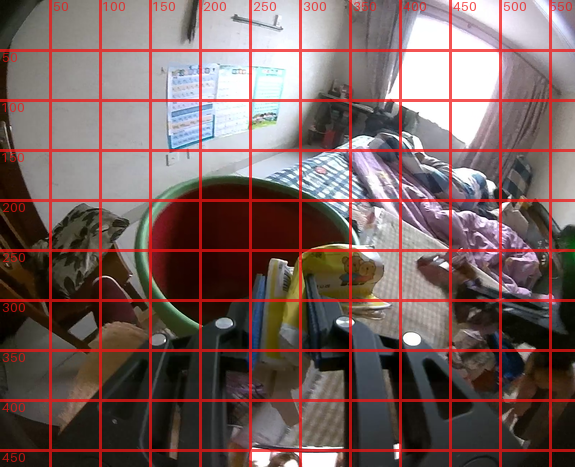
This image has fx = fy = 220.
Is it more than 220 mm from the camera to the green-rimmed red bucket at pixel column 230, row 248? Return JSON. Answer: {"value": true}
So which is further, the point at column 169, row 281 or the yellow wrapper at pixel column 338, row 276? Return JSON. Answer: {"value": "point at column 169, row 281"}
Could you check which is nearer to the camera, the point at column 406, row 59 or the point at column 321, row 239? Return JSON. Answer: {"value": "point at column 321, row 239"}
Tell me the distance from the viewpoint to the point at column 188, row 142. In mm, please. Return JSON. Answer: {"value_mm": 1363}
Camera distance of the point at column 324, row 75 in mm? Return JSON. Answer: {"value_mm": 2217}
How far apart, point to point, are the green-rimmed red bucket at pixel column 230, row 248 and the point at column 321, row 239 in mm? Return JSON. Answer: {"value_mm": 144}
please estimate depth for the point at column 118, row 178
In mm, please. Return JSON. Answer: {"value_mm": 1034}
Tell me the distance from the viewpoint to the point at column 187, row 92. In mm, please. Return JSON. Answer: {"value_mm": 1111}
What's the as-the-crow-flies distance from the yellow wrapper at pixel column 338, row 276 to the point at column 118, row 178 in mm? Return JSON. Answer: {"value_mm": 1424}
